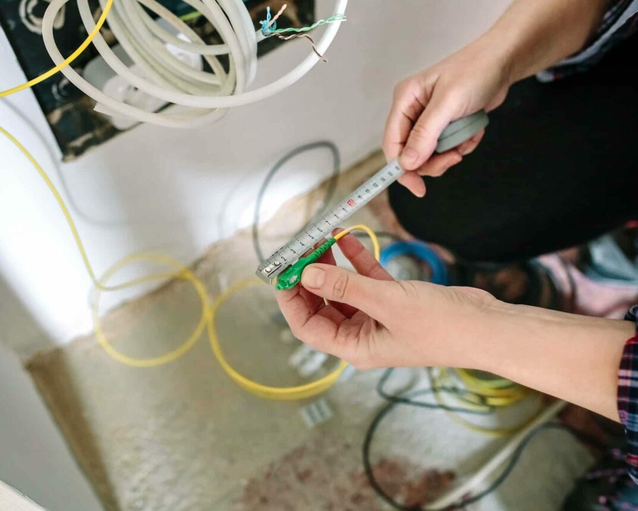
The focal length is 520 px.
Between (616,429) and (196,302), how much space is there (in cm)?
90

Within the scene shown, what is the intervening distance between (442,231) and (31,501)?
2.26 feet

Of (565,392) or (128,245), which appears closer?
(565,392)

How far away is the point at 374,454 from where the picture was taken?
102 cm

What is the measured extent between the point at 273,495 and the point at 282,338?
296 mm

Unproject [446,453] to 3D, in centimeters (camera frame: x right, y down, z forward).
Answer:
(25, 39, 102)

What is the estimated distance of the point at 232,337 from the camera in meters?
1.08

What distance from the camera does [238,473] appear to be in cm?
99

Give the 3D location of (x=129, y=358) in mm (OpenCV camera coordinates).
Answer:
(-382, 208, 1051)

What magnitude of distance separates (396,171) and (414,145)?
0.15 ft

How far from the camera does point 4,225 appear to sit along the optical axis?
734 mm

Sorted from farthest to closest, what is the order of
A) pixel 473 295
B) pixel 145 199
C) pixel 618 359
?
pixel 145 199 > pixel 473 295 > pixel 618 359

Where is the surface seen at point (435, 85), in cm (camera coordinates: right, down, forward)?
(15, -22, 68)

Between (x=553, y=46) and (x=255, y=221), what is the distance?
0.66 meters

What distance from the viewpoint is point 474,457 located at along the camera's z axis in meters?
1.02

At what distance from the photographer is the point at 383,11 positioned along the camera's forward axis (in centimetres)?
88

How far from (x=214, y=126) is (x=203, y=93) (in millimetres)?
240

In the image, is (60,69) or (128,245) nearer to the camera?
(60,69)

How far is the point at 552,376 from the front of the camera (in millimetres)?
519

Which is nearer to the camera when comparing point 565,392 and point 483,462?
point 565,392

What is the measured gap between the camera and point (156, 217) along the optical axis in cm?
94

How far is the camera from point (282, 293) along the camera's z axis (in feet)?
1.98

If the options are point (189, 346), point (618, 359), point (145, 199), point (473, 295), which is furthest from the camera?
point (189, 346)
